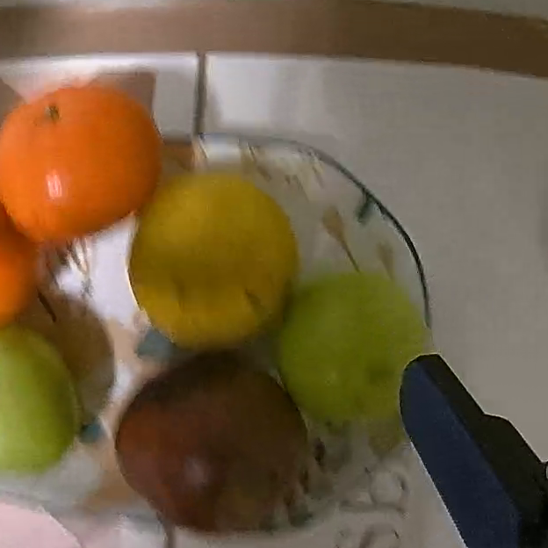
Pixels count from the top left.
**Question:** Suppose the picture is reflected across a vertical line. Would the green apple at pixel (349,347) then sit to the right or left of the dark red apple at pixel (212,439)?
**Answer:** left

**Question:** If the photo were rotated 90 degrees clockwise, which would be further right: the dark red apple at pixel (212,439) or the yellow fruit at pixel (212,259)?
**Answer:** the yellow fruit

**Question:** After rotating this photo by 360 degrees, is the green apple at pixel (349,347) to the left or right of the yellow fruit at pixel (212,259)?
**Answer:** right

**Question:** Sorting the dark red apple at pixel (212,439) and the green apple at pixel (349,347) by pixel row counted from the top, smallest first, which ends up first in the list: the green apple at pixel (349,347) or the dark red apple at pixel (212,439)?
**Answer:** the green apple

